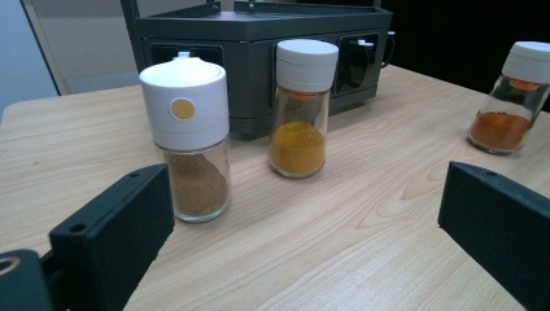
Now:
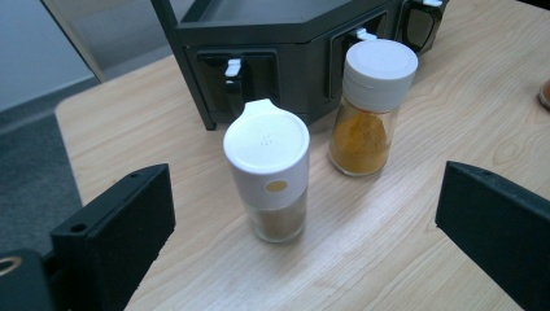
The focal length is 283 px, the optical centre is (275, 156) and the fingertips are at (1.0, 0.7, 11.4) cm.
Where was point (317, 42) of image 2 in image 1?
[261, 45]
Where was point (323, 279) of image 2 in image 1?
[236, 262]
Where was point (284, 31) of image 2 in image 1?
[232, 29]
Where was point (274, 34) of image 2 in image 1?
[222, 31]
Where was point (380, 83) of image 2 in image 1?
[304, 58]
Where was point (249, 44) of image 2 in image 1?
[199, 40]
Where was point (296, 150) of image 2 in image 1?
[210, 77]
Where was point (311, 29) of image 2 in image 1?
[256, 31]
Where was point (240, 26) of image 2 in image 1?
[193, 21]
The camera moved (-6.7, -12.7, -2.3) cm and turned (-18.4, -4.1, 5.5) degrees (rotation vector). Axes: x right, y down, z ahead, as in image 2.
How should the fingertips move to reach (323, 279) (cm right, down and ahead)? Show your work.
Same point in image 1: (236, 262)
Lens distortion: small
Without the rotation = (236, 262) rotated by (18.4, 4.1, -5.5) degrees = (264, 168)
Shift in y = 168 - 279 = -111 px
Pixels from centre = 168 - 156 = 12 px
Depth = (focal length * move down - pixels from centre * move ahead) / shift = (283 * (-12.7) - 12 * (-2.3)) / (-111) = (-3594.1 - (-27.6)) / (-111) = -3566.5 / (-111) = 32.1 cm
Right of the camera ~ 5.5 cm
Down from the camera ~ 14.1 cm
From the fingertips = (right, down, depth) - fingertips = (5.5, 14.1, 32.1) - (1.0, 0.7, 11.4) = (4.5, 13.4, 20.7) cm
Between the fingers? no
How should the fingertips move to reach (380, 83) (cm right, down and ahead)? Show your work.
Same point in image 1: (304, 58)
Lens distortion: small
Without the rotation = (304, 58) rotated by (18.4, 4.1, -5.5) degrees = (316, -67)
Shift in y = -67 - 83 = -150 px
Pixels from centre = -67 - 156 = -223 px
Depth = (focal length * move down - pixels from centre * move ahead) / shift = (283 * (-12.7) - (-223) * (-2.3)) / (-150) = (-3594.1 - 512.9) / (-150) = -4107 / (-150) = 27.4 cm
Right of the camera = (x - centre x) * depth / focal length = (380 - 275) * 27.4 / 283 = 10.2 cm
Down from the camera = (y - centre y) * depth / focal length = (83 - 156) * 27.4 / 283 = -7.1 cm
From the fingertips = (right, down, depth) - fingertips = (10.2, -7.1, 27.4) - (1.0, 0.7, 11.4) = (9.2, -7.8, 16.0) cm
Between the fingers? no
